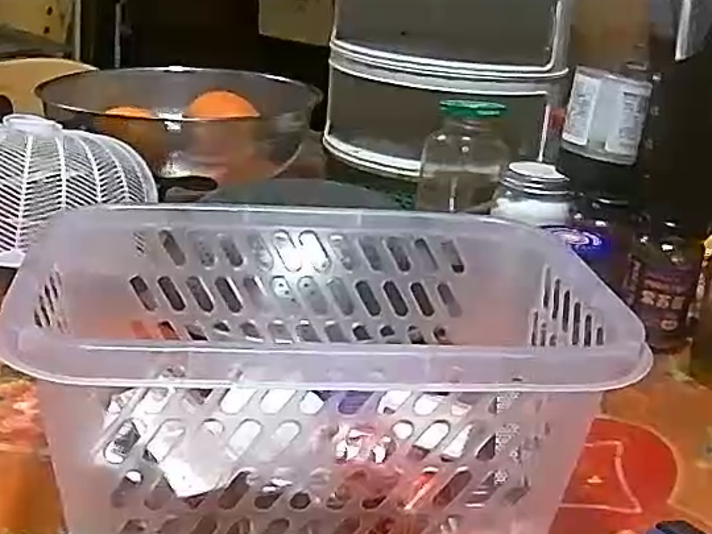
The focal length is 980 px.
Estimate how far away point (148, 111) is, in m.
1.082
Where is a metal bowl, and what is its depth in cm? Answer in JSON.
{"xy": [239, 148], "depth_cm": 98.8}
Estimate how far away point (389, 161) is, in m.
0.915
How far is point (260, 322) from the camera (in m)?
0.573
